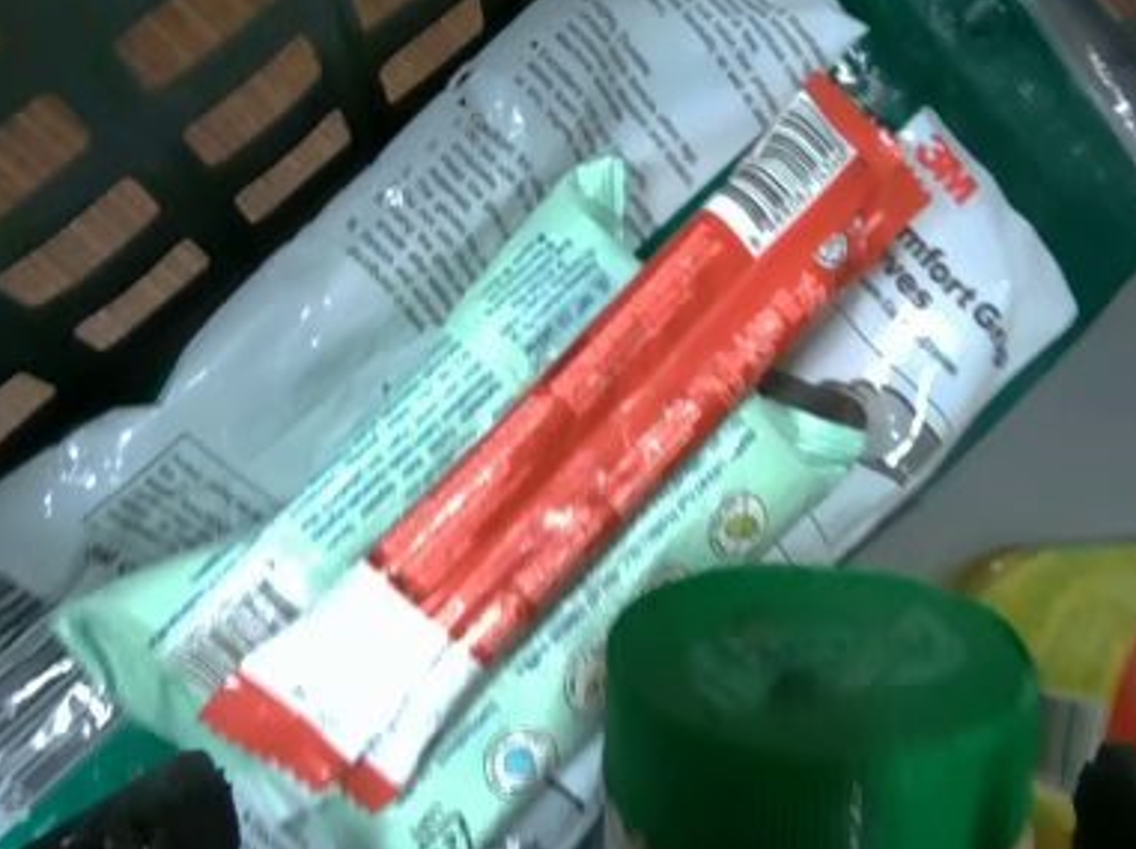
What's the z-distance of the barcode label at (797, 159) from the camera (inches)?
6.9 in

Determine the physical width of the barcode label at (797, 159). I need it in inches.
0.5 in

